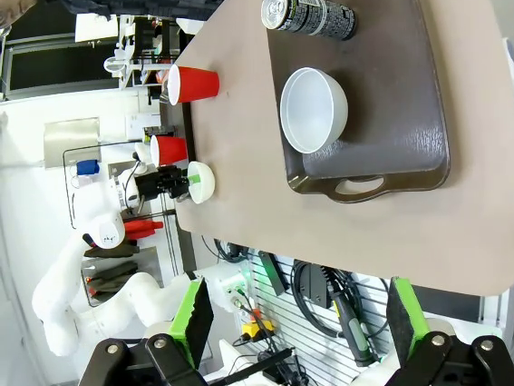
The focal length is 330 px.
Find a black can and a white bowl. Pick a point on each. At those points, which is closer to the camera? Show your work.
Black can: pixel (291, 12), depth ~ 32.8 cm
White bowl: pixel (313, 103), depth ~ 46.5 cm
Depths: 32.8 < 46.5
Answer: black can
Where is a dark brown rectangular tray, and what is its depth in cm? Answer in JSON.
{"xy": [393, 139], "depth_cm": 38.5}
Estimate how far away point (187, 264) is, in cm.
451.4
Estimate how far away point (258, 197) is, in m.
0.679
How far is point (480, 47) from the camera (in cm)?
27.1
